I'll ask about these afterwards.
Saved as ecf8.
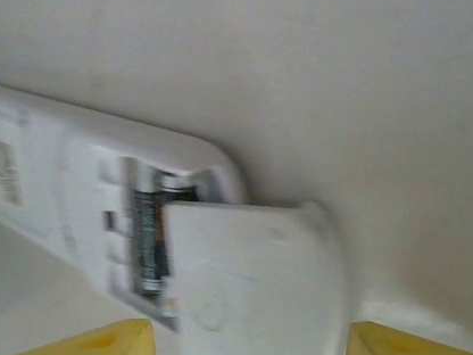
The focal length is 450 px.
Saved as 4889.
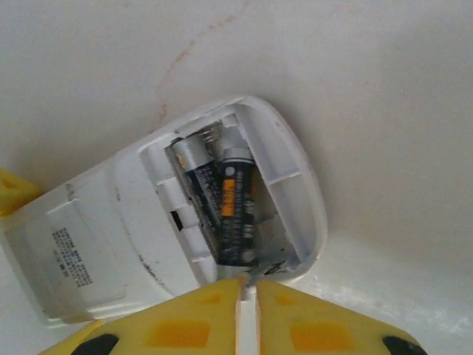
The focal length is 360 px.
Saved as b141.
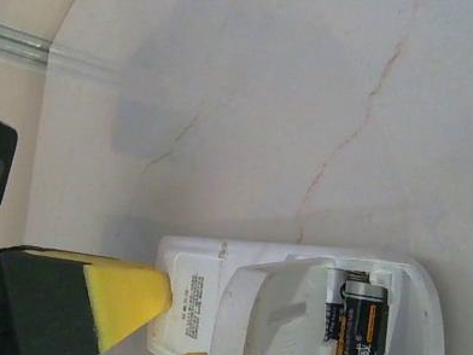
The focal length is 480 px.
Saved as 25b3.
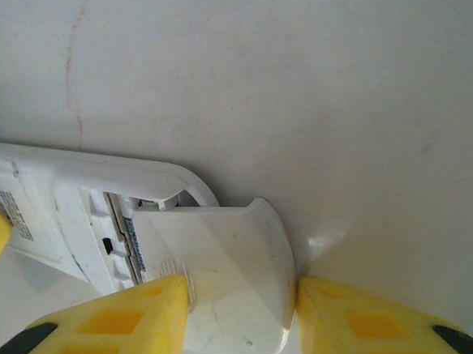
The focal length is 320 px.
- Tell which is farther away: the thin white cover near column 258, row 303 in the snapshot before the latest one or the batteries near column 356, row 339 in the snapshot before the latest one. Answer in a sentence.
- My answer is the batteries.
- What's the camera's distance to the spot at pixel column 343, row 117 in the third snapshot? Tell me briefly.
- Looks like 15.5 cm.
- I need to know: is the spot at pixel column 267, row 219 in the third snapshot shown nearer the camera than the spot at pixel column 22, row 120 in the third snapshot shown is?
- yes
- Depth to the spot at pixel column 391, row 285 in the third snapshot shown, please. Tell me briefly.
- Depth: 11.6 cm.
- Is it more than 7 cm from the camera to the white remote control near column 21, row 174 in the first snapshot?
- yes
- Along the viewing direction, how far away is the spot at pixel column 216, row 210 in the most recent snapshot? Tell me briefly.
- 8.1 cm from the camera.
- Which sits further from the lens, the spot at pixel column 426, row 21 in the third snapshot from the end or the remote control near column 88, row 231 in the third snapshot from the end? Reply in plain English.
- the remote control near column 88, row 231 in the third snapshot from the end
